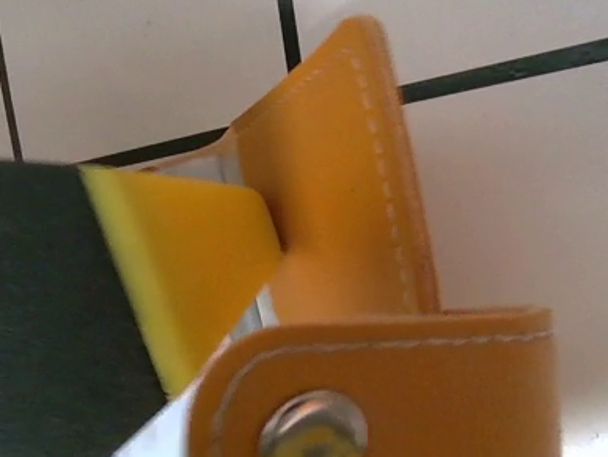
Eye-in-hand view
the spot at pixel (194, 305) vs the spot at pixel (544, 195), which is further away
[A] the spot at pixel (194, 305)
[B] the spot at pixel (544, 195)
[B]
Depth to the snap strap seen at (396, 427), please.
[A] 0.088 metres
[B] 0.053 metres
[B]
How much further away from here is the spot at pixel (500, 217) than the spot at pixel (197, 201)?
[A] 0.087 metres
[B] 0.160 metres
[C] 0.026 metres
[D] 0.048 metres
[C]
What's the z-distance of the spot at pixel (234, 299) from the camera?
[A] 0.140 metres
[B] 0.100 metres
[B]
What is the distance between the snap strap seen at (396, 427) and the spot at pixel (197, 201), measured point to point?
[A] 0.056 metres
[B] 0.026 metres
[A]
Okay, the spot at pixel (509, 341) versus the spot at pixel (404, 259): which one's closer to the camera?
[A] the spot at pixel (509, 341)
[B] the spot at pixel (404, 259)
[A]
